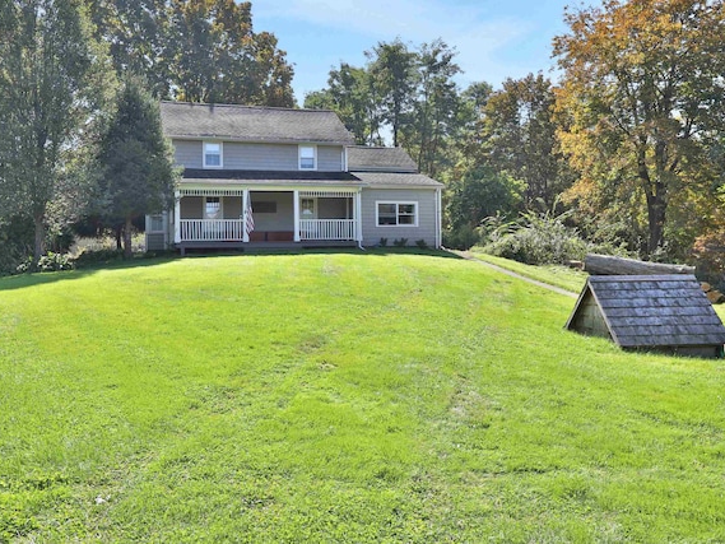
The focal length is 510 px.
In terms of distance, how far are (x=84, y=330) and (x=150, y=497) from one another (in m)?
4.86

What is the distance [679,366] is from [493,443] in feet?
14.6

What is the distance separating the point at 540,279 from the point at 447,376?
10432 millimetres

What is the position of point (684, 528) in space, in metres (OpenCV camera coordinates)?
(2.45, 1.94, 3.84)

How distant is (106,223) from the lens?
19727 mm

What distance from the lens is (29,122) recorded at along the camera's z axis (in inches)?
693

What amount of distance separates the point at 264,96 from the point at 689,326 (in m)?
38.3

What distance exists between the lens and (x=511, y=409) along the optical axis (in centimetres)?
584

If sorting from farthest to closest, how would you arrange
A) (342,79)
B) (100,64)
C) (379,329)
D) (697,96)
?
(342,79) → (697,96) → (100,64) → (379,329)

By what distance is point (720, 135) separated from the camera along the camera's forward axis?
76.6ft

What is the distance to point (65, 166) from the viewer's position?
18.3 meters

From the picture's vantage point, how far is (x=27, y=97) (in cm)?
1760

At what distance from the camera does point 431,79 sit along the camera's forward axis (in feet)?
139

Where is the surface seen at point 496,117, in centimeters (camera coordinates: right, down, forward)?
(1018, -1171, 3871)

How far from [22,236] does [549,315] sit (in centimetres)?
1932

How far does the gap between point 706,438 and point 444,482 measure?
118 inches

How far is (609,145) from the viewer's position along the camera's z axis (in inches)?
975

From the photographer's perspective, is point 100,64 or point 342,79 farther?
point 342,79

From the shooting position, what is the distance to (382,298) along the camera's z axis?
11213 millimetres

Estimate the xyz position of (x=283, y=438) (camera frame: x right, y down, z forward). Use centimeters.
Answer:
(-77, 163, 503)

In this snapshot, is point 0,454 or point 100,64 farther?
point 100,64

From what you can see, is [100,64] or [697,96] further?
[697,96]

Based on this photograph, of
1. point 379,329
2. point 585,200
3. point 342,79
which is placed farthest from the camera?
point 342,79
